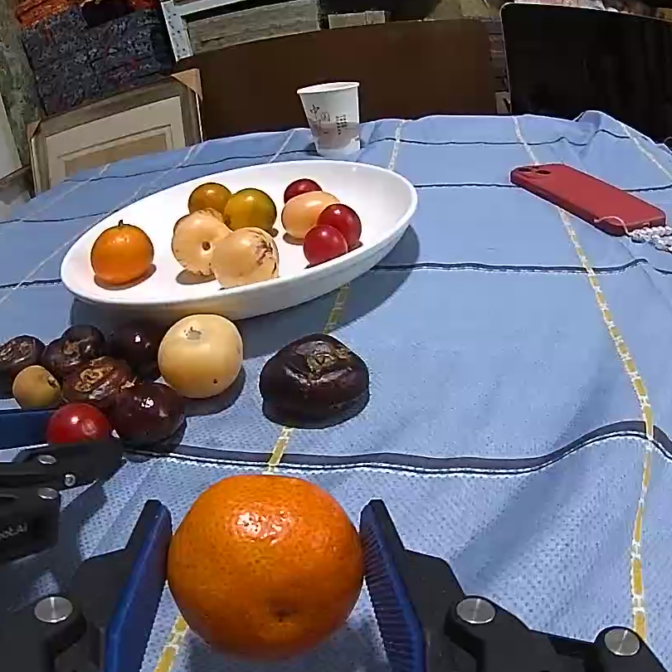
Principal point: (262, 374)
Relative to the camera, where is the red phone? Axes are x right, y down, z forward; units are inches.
(10.7, -5.4, 12.5)
